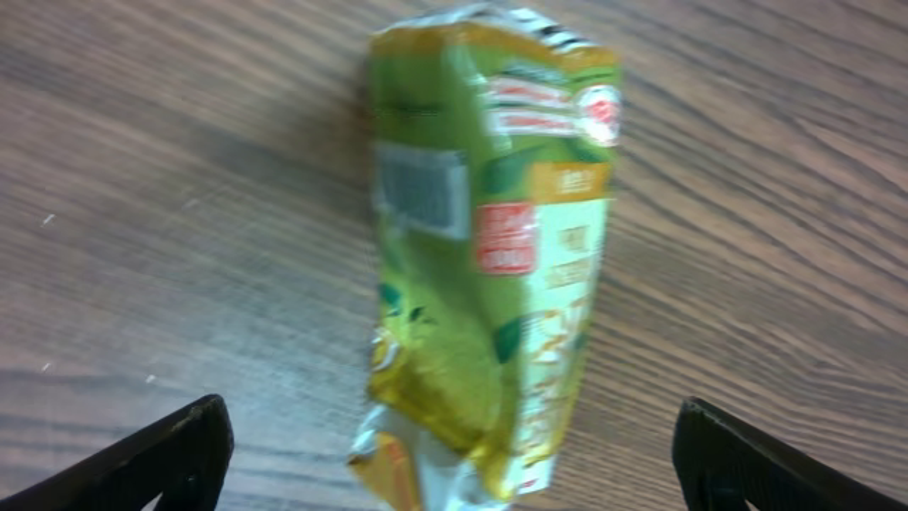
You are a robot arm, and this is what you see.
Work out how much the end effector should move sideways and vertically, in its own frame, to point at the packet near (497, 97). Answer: 0.009 metres right, then 0.061 metres up.
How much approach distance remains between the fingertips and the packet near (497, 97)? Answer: 0.024 metres.
